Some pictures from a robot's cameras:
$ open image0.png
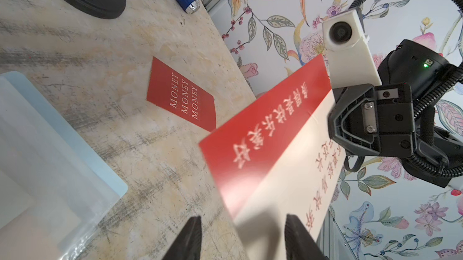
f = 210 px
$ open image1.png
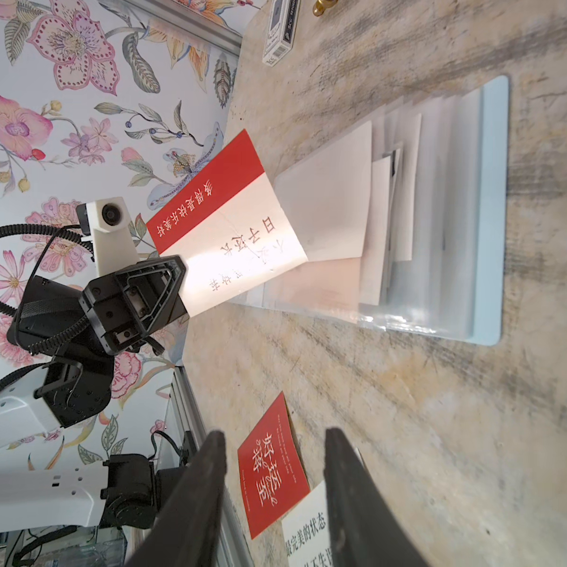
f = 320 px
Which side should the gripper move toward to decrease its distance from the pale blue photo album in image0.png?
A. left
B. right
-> A
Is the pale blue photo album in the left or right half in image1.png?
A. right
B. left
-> A
